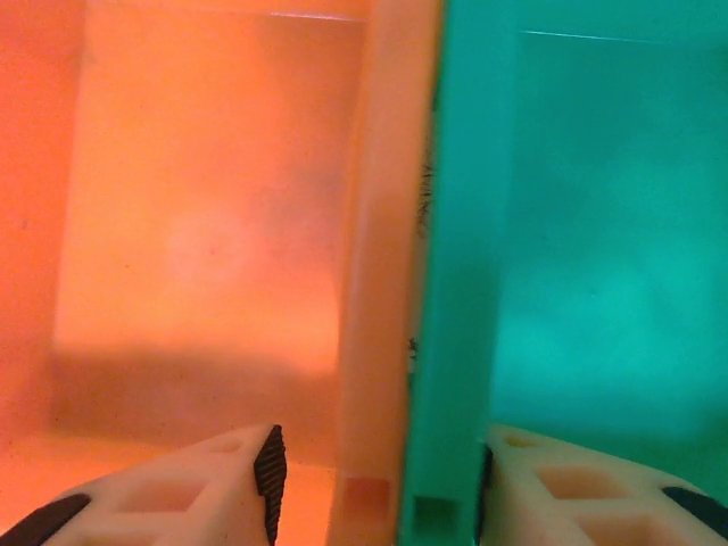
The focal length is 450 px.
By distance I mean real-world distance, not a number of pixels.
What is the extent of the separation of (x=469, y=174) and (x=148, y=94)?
0.126 meters

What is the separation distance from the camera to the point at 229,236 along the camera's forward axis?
0.471 feet

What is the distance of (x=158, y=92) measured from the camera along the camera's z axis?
5.68 inches

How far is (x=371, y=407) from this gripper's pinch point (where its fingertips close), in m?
0.030

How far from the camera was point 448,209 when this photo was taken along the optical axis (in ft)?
0.210

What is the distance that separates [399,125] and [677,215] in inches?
4.53

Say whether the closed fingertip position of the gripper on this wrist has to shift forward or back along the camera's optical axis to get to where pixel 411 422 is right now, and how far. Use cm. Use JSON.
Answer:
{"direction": "back", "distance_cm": 2.8}

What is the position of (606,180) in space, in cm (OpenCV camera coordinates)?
(7.5, -2.9, 13.8)

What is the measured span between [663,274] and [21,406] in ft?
0.691

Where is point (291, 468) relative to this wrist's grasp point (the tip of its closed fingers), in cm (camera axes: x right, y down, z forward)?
(-2.6, 2.7, 4.9)

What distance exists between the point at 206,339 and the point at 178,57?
0.093m

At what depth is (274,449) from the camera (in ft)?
0.272

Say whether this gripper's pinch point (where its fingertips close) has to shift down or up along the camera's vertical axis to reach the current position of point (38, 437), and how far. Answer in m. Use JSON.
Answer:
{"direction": "down", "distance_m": 0.019}

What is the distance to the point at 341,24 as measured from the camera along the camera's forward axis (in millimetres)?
142

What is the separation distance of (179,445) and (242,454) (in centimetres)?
8.4

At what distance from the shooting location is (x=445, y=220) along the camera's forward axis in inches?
2.52

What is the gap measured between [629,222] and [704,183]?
0.086 feet

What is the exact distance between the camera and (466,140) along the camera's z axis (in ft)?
0.210

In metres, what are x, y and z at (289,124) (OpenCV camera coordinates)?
(-0.025, -0.048, 0.143)

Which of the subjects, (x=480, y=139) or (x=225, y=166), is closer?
(x=480, y=139)

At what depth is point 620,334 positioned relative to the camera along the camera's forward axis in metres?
0.137

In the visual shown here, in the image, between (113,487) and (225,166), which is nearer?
(113,487)

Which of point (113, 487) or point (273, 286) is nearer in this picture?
point (113, 487)

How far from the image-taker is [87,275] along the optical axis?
0.146 meters

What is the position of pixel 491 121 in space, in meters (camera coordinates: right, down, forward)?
(0.018, -0.022, 0.064)
